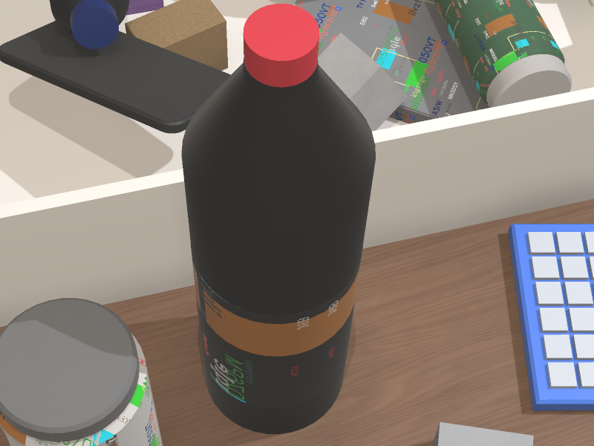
Q1. how about the bottle at 277,226, is it farther than 27 cm from the camera
A1. yes

Q2. which one is more distant the jar at 74,379 or the point at 57,159
A2. the point at 57,159

Q3. When you look at this picture and think about how far things are from the camera, which would you say is nearer, the phone at 118,75 or the point at 44,204?
A3. the point at 44,204

Q4. Estimate the camera's range to the point at 506,47. (Unit: centimeters)
A4. 73.8 cm

